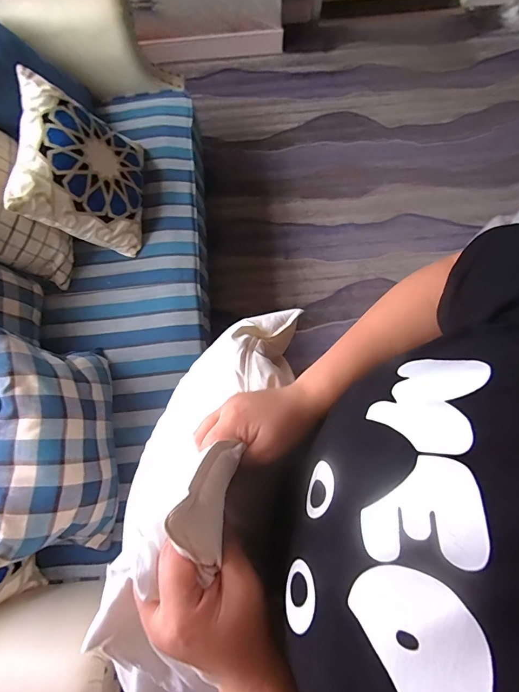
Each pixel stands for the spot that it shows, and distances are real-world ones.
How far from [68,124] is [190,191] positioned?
1.281 feet

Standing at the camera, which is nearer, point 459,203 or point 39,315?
point 39,315

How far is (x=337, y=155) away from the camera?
1.84 m

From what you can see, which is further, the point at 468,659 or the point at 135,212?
the point at 135,212

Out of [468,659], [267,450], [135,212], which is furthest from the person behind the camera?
[135,212]

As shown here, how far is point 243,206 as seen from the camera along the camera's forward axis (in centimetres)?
169.0

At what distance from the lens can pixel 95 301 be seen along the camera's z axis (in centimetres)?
116.3

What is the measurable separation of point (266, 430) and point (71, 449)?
24.77 inches

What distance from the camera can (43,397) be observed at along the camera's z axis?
0.78 metres

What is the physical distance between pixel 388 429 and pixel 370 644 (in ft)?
0.37

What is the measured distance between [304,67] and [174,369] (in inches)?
74.21

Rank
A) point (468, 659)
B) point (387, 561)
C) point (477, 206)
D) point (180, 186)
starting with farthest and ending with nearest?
point (477, 206), point (180, 186), point (387, 561), point (468, 659)

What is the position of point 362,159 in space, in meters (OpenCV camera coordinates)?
(0.528, -0.952, 1.856)

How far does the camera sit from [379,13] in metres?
2.01

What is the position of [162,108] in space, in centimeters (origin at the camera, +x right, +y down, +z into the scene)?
(-35.2, -86.3, 131.5)

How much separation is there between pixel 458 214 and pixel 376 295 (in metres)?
0.62

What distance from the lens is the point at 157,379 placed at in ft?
3.48

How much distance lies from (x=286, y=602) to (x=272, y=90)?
2.40 metres

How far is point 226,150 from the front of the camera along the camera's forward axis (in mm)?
1804

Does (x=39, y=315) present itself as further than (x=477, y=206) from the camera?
No

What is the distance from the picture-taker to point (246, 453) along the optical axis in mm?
344

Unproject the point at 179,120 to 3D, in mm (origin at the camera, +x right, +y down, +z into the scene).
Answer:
(-284, -806, 1294)

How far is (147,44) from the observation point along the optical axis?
1.75 m
